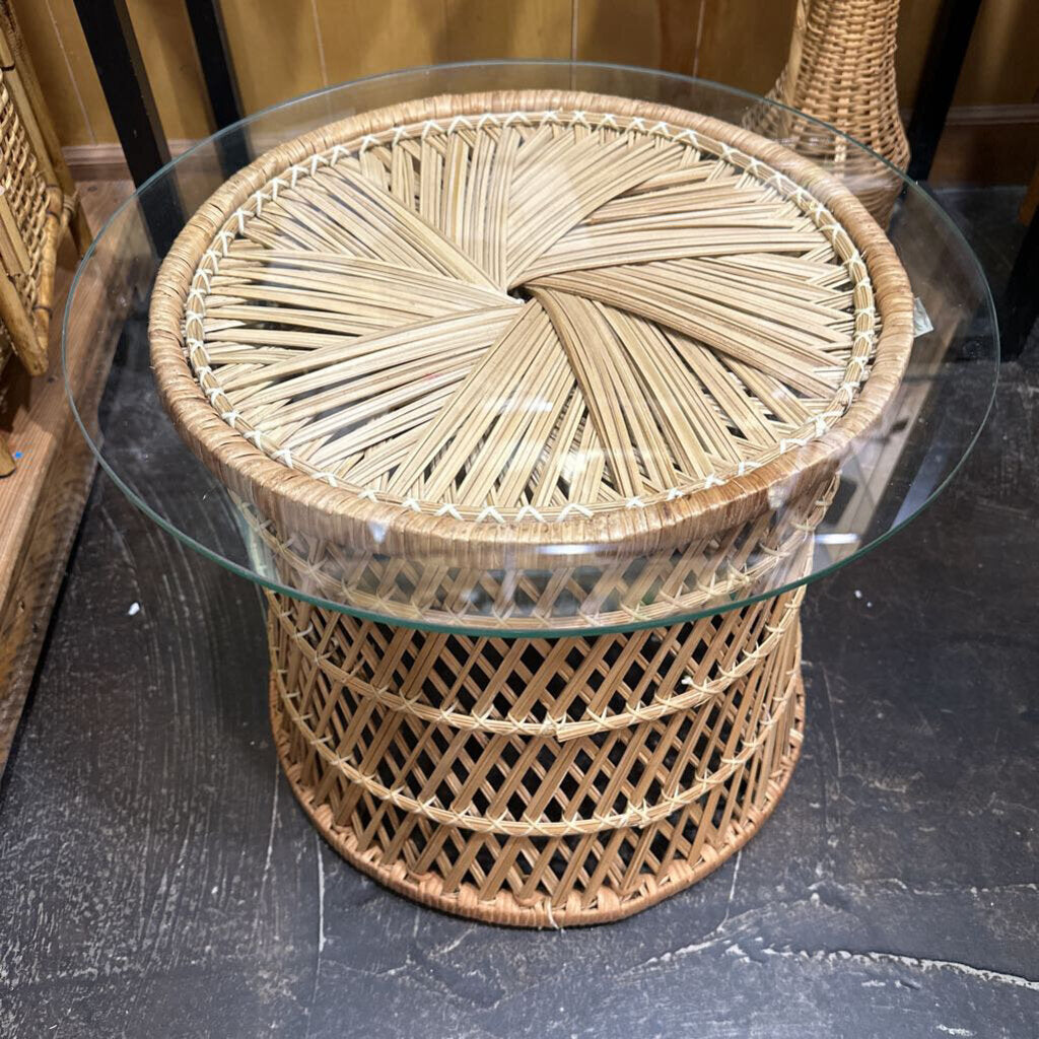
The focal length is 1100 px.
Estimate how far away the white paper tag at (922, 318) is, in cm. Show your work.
Endpoints: (919, 297), (920, 337)
True size ≈ 3.1 cm
Size in pixels = √((920 - 919)² + (337 - 297)²) = 40 px
Distance from the camera = focal length × true size / size in pixels = 1100 × 3.1 / 40 = 85.2 cm
